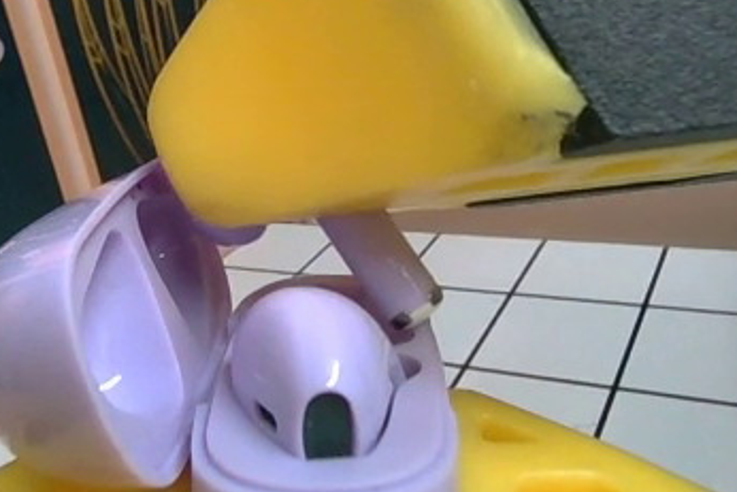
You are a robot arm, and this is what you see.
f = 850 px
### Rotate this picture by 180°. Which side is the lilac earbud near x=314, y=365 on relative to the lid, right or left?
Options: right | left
left

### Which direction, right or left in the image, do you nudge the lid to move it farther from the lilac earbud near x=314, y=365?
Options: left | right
left

